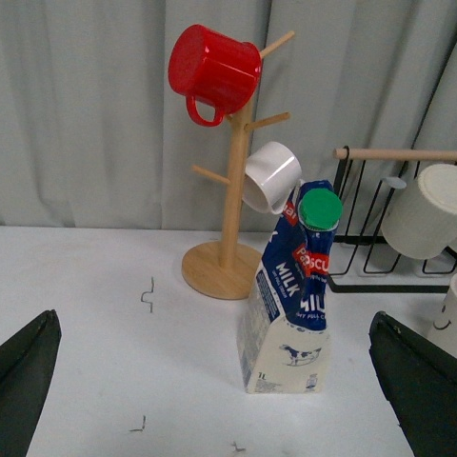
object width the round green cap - 30 mm
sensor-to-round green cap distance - 283 mm
